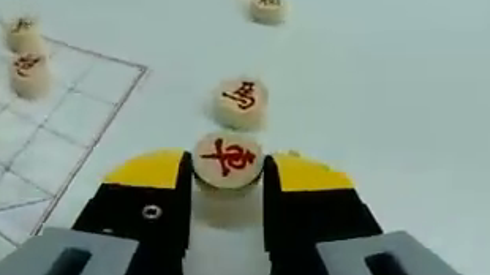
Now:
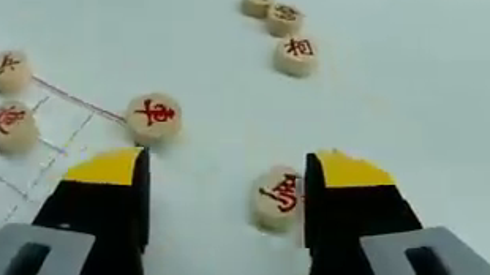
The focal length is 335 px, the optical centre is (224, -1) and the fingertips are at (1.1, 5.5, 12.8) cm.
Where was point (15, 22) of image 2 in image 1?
out of view
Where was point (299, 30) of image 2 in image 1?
out of view
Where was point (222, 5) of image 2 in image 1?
out of view
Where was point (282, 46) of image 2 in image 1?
[254, 1]
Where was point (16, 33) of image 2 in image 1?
[26, 6]
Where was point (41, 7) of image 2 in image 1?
out of view
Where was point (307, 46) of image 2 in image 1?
out of view
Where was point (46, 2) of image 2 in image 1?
out of view
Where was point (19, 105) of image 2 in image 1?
[35, 54]
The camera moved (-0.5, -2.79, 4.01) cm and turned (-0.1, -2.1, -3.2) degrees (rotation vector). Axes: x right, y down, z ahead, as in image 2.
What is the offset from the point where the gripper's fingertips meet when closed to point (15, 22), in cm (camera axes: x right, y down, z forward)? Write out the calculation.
Match in image 1: out of view, so can't triangulate
Estimated depth ~ 21.5 cm
Right of the camera ~ -15.7 cm
Down from the camera ~ 1.8 cm
Offset = (right, down, depth) - fingertips = (-15.7, 1.8, 21.5) - (1.1, 5.5, 12.8) = (-16.8, -3.7, 8.7) cm
If I closed now, would that point be between the fingertips? no
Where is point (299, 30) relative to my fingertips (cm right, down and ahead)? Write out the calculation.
Match in image 1: out of view, so can't triangulate
Estimated depth ~ 23.1 cm
Right of the camera = (x - centre x) * depth / focal length = (299 - 224) * 23.1 / 335 = 5.2 cm
Down from the camera = (y - centre y) * depth / focal length = (30 - (-1)) * 23.1 / 335 = 2.1 cm
Offset = (right, down, depth) - fingertips = (5.2, 2.1, 23.1) - (1.1, 5.5, 12.8) = (4.1, -3.4, 10.3) cm
If I closed now, would that point be between the fingertips? no
